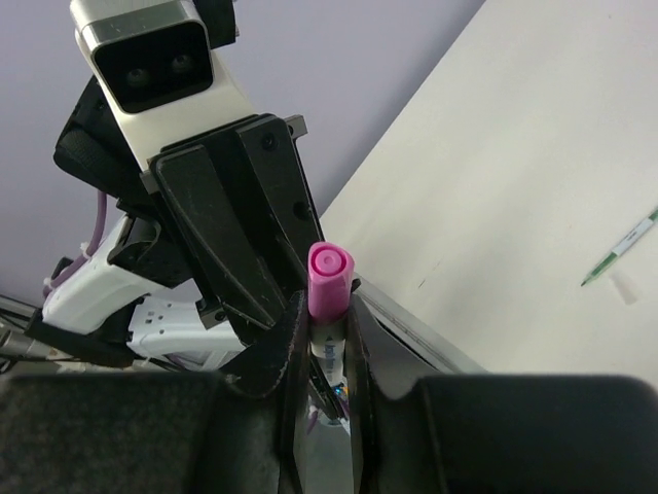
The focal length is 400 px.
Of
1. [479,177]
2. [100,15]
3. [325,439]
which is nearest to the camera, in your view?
[100,15]

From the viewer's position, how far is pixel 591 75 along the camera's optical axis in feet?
1.776

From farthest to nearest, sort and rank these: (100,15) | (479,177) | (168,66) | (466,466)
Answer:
(479,177) > (168,66) > (100,15) > (466,466)

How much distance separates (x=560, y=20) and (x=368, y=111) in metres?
0.339

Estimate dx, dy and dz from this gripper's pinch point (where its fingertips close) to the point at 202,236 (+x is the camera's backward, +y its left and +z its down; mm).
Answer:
(-10, 50, -25)

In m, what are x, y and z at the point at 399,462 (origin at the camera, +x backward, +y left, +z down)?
(-0.056, -0.009, 0.029)

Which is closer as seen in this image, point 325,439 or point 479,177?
point 325,439

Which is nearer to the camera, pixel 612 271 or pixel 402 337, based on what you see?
pixel 612 271

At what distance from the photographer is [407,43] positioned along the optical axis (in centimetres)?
76.1

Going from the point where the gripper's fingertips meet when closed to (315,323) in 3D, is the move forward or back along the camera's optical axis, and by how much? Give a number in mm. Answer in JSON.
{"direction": "back", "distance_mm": 23}

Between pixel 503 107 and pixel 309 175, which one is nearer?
pixel 503 107

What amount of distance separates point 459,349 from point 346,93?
49.7 centimetres

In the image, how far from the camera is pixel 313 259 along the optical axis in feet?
0.354

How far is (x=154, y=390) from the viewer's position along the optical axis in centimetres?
3.4

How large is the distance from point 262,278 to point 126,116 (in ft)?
0.290

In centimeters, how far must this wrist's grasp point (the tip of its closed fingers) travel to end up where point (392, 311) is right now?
42.5

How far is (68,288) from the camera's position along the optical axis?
376 mm

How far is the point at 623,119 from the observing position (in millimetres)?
484

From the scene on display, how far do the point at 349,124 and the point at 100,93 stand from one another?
0.599 m

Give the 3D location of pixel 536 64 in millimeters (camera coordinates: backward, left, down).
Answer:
(-612, -311, -287)

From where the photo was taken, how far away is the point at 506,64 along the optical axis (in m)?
0.649

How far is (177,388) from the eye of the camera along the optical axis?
0.112 ft

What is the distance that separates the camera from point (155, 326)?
18.08 inches

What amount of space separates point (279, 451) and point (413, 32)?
0.839 m

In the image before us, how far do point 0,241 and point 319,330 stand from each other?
24.20 inches

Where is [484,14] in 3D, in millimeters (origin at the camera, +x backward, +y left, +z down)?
(-743, -283, -441)

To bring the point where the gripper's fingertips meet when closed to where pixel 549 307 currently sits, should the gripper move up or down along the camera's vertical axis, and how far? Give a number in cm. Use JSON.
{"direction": "down", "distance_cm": 4.2}
